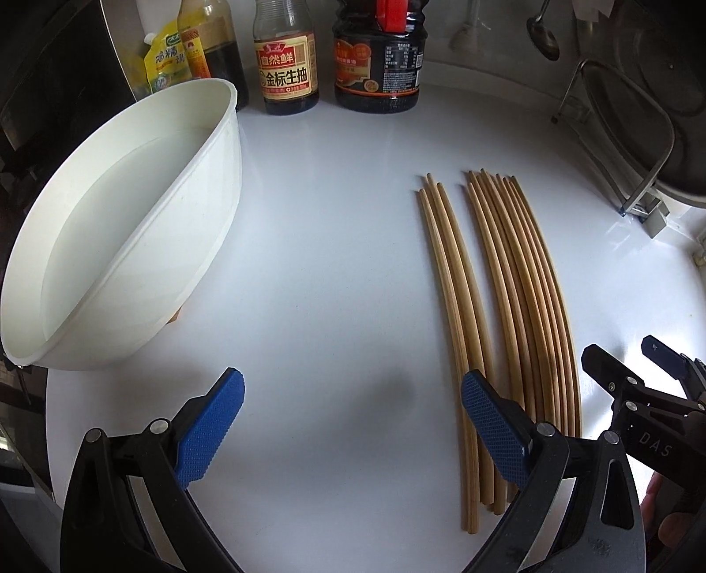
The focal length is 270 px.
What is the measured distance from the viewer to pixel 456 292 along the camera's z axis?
16.1cm

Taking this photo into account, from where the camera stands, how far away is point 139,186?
0.179 meters

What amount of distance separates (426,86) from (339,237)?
0.316 meters

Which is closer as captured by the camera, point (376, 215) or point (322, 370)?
point (322, 370)

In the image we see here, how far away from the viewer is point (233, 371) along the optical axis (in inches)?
3.93

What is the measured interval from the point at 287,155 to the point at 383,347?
188mm

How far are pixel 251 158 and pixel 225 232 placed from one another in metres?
0.104

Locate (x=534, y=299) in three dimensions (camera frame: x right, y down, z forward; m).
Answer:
(0.121, 0.003, 0.152)

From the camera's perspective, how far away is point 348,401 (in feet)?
0.445

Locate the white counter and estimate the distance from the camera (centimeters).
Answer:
(336, 265), 17.0 centimeters

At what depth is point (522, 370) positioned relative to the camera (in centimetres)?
13.8

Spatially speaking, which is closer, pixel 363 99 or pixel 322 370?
pixel 322 370

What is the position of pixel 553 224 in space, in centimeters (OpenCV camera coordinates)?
(18.2, -6.4, 19.1)

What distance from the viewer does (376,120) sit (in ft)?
0.811

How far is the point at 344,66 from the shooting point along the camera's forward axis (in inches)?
8.26

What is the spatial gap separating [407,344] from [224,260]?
13.2cm

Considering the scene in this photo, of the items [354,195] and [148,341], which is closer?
[148,341]

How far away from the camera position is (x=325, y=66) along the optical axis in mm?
287
